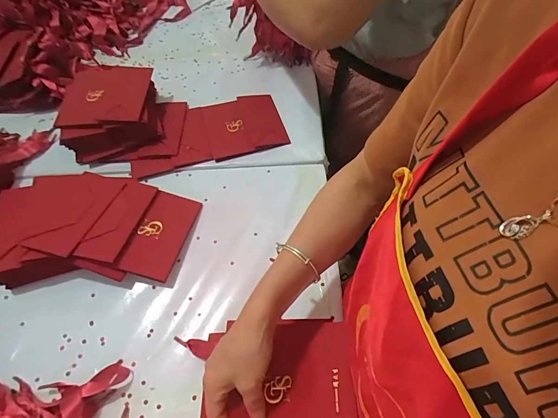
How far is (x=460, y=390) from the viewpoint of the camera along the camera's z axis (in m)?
0.152

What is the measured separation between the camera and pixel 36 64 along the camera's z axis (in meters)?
0.655

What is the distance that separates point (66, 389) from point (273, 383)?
9.77 inches

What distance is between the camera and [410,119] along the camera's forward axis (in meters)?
0.262

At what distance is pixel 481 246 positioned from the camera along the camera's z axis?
0.159m

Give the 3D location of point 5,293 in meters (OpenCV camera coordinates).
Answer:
(-0.378, 0.117, 0.498)

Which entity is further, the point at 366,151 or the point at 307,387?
the point at 307,387

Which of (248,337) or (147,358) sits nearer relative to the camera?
(248,337)

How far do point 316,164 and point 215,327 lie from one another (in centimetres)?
31.2

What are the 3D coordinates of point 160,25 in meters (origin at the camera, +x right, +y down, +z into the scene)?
(-0.285, -0.448, 0.832)

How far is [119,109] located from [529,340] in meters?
0.604

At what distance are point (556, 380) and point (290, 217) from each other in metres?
0.426

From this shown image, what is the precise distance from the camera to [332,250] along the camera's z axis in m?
0.351

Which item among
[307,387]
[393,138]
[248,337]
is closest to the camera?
[393,138]

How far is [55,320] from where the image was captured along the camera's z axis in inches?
18.81

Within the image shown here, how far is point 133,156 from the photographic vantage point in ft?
1.974

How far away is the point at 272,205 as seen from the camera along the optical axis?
0.552 metres

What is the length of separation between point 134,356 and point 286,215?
0.926 ft

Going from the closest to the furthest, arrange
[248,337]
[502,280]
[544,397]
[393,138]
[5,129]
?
[544,397] → [502,280] → [393,138] → [248,337] → [5,129]

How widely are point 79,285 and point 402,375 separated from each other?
46.2cm

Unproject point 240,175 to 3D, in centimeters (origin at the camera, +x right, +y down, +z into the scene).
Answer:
(-6.5, -5.9, 58.4)

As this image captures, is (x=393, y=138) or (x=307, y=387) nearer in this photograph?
(x=393, y=138)

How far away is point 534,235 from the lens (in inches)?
5.68
